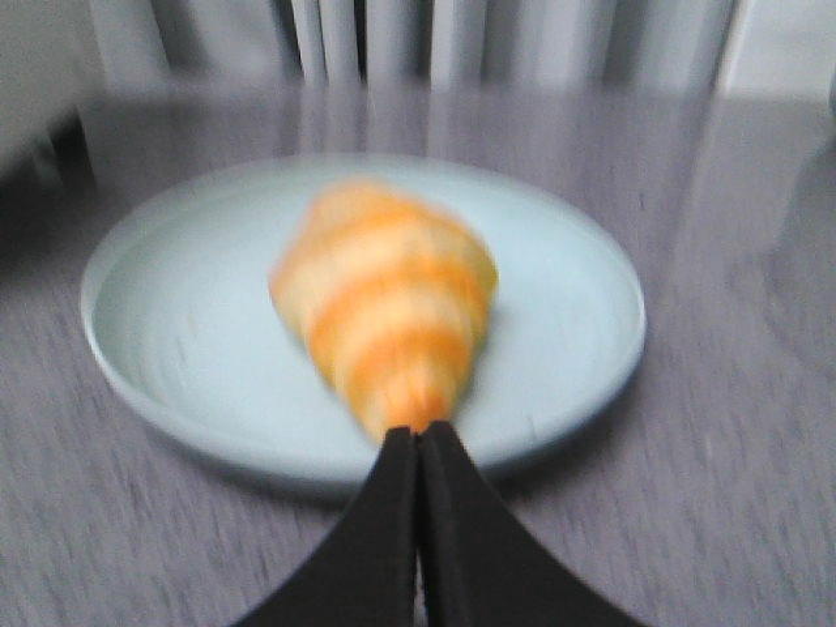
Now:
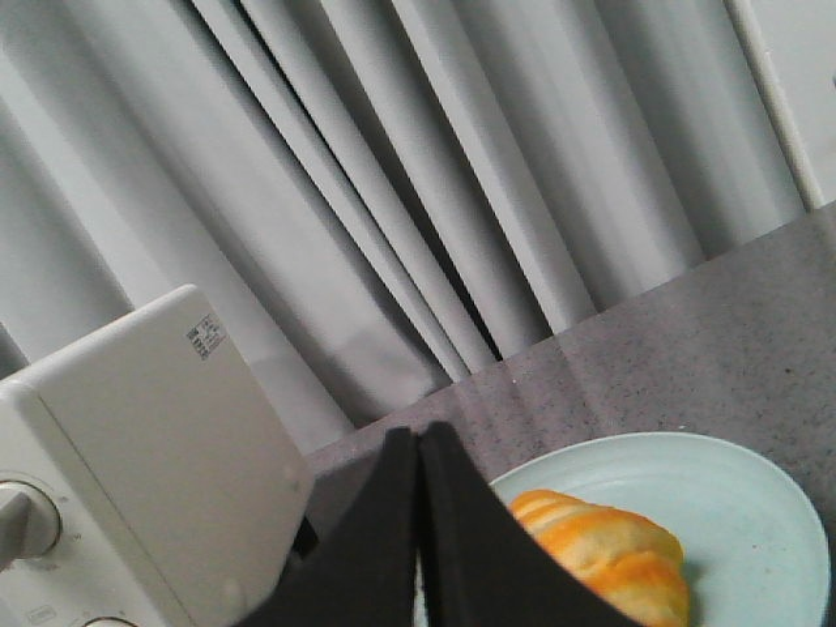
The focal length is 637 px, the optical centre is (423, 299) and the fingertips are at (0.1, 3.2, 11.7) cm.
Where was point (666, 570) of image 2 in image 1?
[479, 293]
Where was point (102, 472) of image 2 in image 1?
out of view
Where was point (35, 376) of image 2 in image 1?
out of view
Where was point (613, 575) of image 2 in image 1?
[433, 267]
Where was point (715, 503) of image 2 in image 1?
[537, 269]
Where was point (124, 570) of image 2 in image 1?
out of view
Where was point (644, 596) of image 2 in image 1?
[452, 300]
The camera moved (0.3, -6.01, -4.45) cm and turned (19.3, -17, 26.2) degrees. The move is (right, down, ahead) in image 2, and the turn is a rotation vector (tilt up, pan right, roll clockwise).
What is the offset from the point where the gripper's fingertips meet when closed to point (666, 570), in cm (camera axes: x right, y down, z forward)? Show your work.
Match in image 1: (479, 293)
Lens distortion: small
Corrected for the turn = (479, 293) rotated by (-19.3, 17, -26.2) degrees = (726, 442)
Shift in y = 442 − 570 = -128 px
Pixels from centre = 442 − 299 = 143 px
Depth = (focal length × move down − pixels from centre × move ahead) / shift = (637 × (-6.01) − 143 × (-4.45)) / (-128) = (-3828.37 − (-636.35)) / (-128) = -3192.02 / (-128) = 24.9 cm
Right of the camera ≈ 9.4 cm
Down from the camera ≈ 10.4 cm
Offset = (right, down, depth) − fingertips = (9.4, 10.4, 24.9) − (0.1, 3.2, 11.7) = (9.3, 7.2, 13.2) cm
Would closing now pinch that exact spot? no
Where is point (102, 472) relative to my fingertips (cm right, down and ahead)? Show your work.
Match in image 1: out of view, so can't triangulate
Depth by eye ≈ 28.8 cm
Right of the camera ≈ -14.3 cm
Down from the camera ≈ 7.7 cm
Offset = (right, down, depth) − fingertips = (-14.3, 7.7, 28.8) − (0.1, 3.2, 11.7) = (-14.4, 4.5, 17.1) cm
Would closing now pinch that exact spot? no
